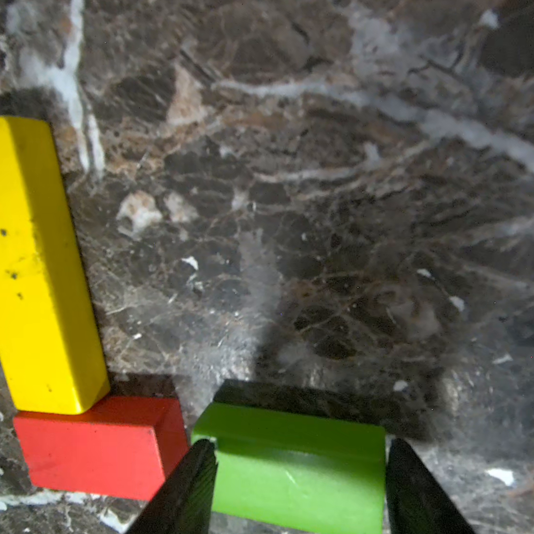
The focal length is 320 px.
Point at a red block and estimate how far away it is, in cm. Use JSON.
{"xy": [111, 451], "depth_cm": 11.2}
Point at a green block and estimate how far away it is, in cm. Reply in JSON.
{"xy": [300, 475], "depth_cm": 9.4}
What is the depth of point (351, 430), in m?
0.099
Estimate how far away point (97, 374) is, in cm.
11.8
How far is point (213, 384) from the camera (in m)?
0.115
